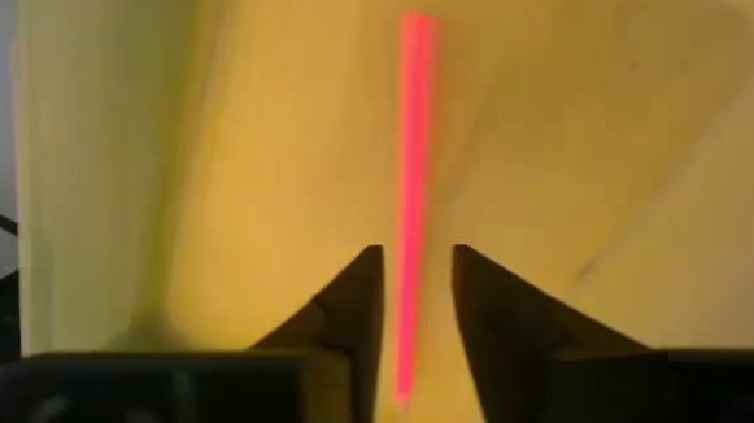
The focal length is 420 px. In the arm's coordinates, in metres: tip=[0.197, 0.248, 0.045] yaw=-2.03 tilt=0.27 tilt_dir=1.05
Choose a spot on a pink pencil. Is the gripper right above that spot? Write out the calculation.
Pink pencil: at (412, 151)
Spot straight below the gripper: (447, 197)
Offset right in the image: about -0.014 m
Offset up in the image: about 0.017 m
Image right, in the arm's axes = (cos(yaw), sin(yaw)) = (cos(-2.03), sin(-2.03)) = (-0.443, -0.896)
Image up, in the arm's axes = (-sin(yaw), cos(yaw)) = (0.896, -0.443)
Move = offset right * image right + offset up * image up = -0.014 * (-0.443, -0.896) + 0.017 * (0.896, -0.443) = (0.021, 0.005) m
Goal = tip + move = (0.197, 0.248) + (0.021, 0.005) = (0.218, 0.253) m
Distance to move = sqrt(0.021^2 + 0.005^2) = 0.022 m
Lined up (within 0.02 m)? 0.022 >= 0.02, so no
